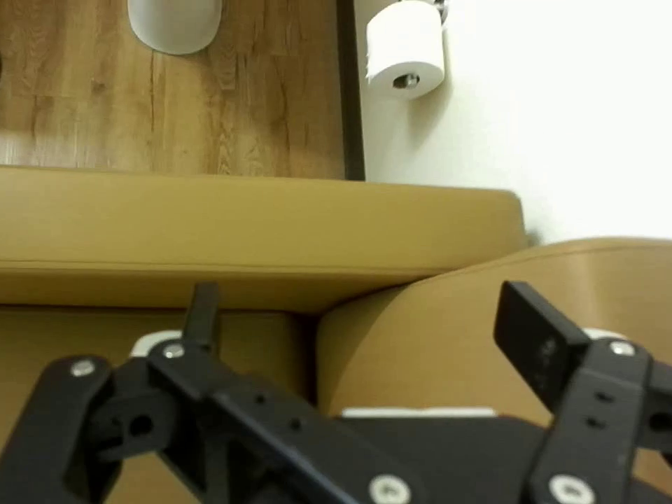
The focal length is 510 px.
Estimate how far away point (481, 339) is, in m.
0.445
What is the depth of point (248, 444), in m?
0.086
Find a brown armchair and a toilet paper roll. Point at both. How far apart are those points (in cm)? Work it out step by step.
Brown armchair: at (165, 224), depth ≈ 48.7 cm
Toilet paper roll: at (400, 42), depth ≈ 78.8 cm
Difference in the image plane ≈ 42.2 cm
Depth difference = 78.8 − 48.7 = 30.1 cm
Straight-line distance = √(difference in the image plane² + depth difference²) = √(42.2² + 30.1²) = 51.8 cm
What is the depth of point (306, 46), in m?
1.370
